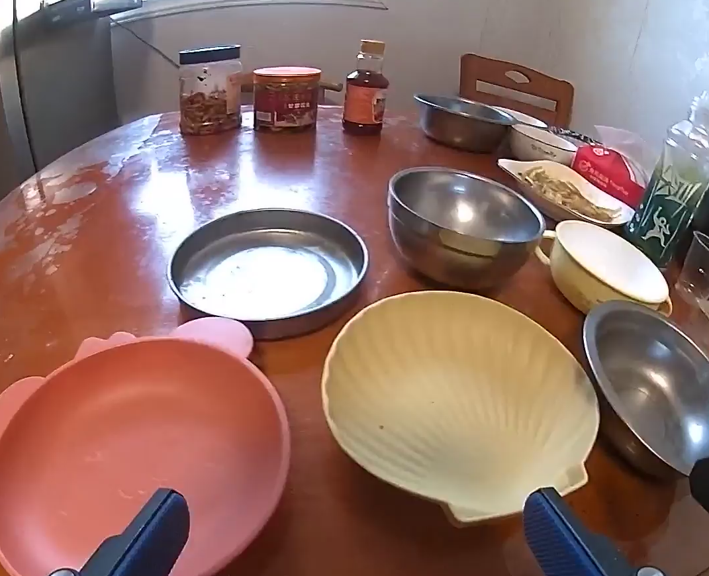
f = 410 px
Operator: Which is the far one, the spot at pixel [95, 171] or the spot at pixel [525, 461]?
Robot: The spot at pixel [95, 171]
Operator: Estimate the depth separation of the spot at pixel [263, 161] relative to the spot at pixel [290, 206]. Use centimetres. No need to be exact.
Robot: 9 cm
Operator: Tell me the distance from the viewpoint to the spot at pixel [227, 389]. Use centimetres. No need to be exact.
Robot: 19 cm
